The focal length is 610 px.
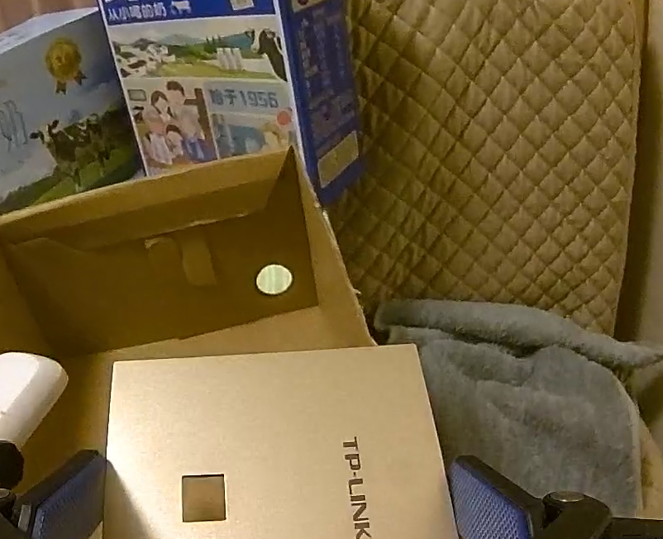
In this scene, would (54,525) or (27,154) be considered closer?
(54,525)

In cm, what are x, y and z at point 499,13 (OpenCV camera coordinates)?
(18.3, -27.4, 60.8)

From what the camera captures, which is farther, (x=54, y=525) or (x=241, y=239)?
(x=241, y=239)

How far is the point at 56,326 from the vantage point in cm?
42.0

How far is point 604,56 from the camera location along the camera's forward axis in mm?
629

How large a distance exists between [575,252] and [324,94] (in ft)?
1.307

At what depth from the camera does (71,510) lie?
0.344 feet

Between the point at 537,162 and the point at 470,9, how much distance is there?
0.192 m

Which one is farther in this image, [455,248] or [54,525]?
[455,248]

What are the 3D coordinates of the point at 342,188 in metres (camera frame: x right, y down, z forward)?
(0.011, -0.078, 0.597)

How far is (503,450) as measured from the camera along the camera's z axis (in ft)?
1.964

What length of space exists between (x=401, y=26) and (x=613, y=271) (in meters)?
0.419

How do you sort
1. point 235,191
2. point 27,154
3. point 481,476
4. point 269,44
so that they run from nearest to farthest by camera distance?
point 481,476 → point 235,191 → point 269,44 → point 27,154

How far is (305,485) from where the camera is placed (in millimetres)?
132

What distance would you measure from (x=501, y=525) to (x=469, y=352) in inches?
23.34

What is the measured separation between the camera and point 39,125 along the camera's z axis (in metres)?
0.559

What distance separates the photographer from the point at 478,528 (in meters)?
0.115

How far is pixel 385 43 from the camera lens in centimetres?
60.8

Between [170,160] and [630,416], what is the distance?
21.96 inches

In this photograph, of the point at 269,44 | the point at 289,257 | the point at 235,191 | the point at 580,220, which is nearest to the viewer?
the point at 235,191

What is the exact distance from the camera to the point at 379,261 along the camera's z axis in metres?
0.706

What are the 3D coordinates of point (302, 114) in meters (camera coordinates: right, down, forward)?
(-0.023, -0.131, 0.514)

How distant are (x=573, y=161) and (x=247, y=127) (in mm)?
385
